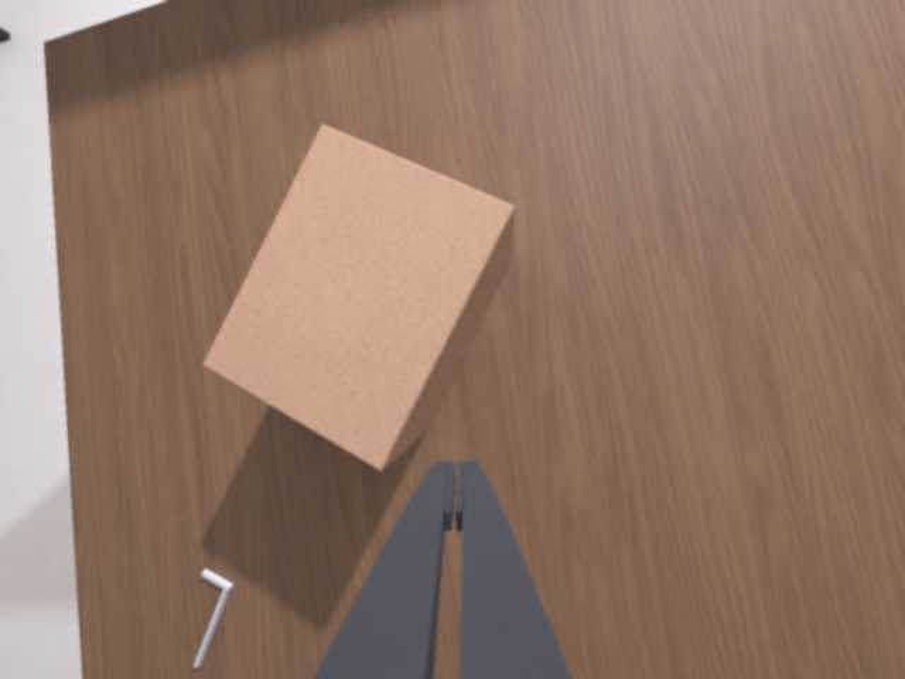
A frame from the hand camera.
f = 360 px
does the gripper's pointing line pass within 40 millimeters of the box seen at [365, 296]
no
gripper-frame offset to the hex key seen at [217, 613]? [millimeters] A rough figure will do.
169 millimeters left / 160 millimeters down / 82 millimeters forward
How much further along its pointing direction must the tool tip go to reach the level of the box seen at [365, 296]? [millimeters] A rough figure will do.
36 millimeters
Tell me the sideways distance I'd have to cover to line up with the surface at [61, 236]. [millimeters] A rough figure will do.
331 millimeters left
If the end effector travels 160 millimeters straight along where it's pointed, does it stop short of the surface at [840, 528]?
no
